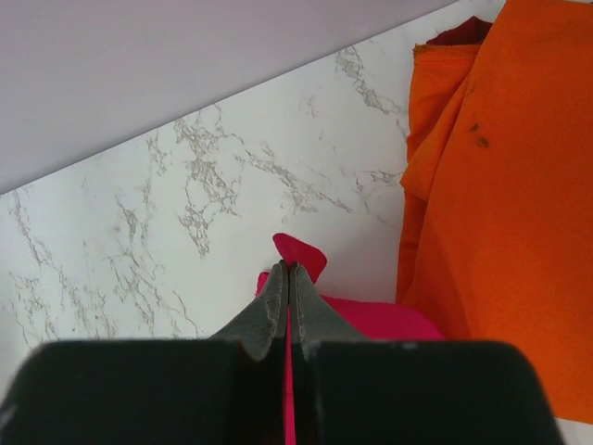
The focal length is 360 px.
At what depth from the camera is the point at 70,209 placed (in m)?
0.405

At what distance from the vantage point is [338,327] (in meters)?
0.084

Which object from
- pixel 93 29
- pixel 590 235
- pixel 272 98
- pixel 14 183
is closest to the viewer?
pixel 590 235

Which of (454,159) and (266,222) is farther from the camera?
(266,222)

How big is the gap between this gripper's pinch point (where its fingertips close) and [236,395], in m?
0.110

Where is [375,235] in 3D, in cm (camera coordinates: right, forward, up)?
(6.3, 28.3, -1.0)

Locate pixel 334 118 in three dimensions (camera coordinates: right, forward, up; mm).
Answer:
(32, 299, 87)

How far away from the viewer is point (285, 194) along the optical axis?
31.1 centimetres

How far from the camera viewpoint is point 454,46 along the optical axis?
22.6 cm

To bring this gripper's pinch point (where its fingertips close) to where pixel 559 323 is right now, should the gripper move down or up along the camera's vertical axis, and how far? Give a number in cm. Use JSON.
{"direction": "down", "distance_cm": 3.4}

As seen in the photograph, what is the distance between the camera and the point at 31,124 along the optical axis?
31.4 cm

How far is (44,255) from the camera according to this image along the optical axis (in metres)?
0.416

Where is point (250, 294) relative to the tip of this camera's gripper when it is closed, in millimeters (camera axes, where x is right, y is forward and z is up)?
(-37, 170, -42)

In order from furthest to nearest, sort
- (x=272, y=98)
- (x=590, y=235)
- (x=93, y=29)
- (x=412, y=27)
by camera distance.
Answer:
(x=272, y=98)
(x=412, y=27)
(x=93, y=29)
(x=590, y=235)

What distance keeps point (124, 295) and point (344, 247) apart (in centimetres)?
23.6

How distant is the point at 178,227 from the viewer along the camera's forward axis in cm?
35.0

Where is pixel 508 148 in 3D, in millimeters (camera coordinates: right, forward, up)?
(121, 203, 42)

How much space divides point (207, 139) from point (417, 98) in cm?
19.3

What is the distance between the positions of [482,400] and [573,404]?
0.767 ft

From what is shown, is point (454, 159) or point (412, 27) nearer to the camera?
point (454, 159)

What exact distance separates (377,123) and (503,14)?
10.6 centimetres

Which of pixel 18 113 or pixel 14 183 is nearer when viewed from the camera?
pixel 18 113

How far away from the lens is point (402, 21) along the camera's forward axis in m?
0.278

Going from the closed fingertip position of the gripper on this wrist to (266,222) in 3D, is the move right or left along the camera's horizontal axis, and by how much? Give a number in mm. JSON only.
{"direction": "left", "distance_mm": 23}

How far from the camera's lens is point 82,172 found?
0.400 metres

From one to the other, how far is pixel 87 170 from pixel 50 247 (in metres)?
0.102

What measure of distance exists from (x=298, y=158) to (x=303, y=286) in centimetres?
20.7
